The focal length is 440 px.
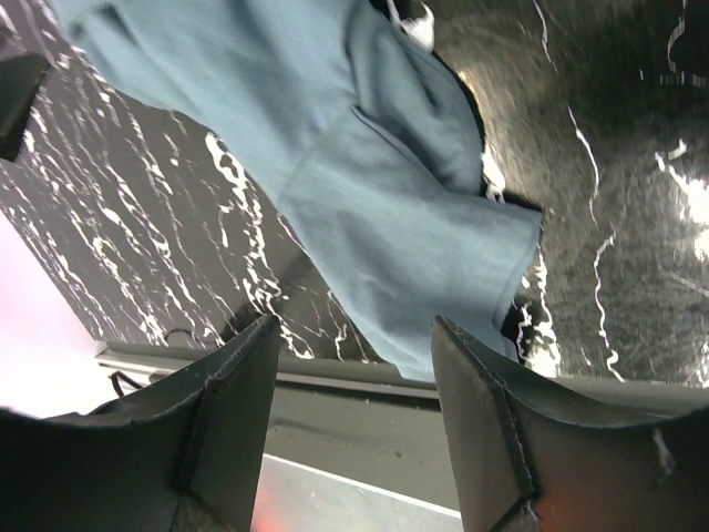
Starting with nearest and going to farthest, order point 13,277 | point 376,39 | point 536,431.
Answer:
point 536,431 → point 376,39 → point 13,277

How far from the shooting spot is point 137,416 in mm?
69

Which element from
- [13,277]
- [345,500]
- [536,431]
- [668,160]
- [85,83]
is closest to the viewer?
[536,431]

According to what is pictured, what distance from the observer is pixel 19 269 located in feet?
2.247

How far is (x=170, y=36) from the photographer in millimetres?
199

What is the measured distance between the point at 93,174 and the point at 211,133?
0.668 ft

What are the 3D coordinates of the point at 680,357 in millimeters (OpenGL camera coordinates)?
(158, -42, -210)

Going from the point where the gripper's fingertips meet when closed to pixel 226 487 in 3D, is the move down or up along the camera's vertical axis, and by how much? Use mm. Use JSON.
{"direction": "down", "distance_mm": 27}

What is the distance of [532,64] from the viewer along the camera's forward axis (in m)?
0.181

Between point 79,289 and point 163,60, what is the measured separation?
1.790 feet

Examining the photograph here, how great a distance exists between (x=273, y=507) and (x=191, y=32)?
0.650m

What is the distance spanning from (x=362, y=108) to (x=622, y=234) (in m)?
0.133

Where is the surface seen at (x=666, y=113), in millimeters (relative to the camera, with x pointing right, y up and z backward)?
(119, 61, -166)

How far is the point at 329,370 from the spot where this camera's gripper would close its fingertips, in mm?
251

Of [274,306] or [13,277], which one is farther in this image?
[13,277]

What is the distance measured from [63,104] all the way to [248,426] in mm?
424

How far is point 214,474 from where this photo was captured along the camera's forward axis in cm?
8.5

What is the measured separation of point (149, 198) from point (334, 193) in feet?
0.822

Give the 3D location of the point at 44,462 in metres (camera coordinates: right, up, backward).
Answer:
(-0.033, -0.020, -0.044)

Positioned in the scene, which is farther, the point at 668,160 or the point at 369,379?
the point at 369,379

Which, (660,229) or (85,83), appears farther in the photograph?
(85,83)

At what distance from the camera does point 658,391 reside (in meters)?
0.227

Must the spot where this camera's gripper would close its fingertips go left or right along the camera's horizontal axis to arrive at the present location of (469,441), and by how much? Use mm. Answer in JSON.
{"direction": "right", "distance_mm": 28}

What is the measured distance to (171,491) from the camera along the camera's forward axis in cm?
6.6

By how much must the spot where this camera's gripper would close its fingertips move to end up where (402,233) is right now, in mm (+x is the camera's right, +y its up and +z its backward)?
(25, 40, -86)

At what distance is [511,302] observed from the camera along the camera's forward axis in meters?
0.246

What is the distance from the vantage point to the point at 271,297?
0.374 metres
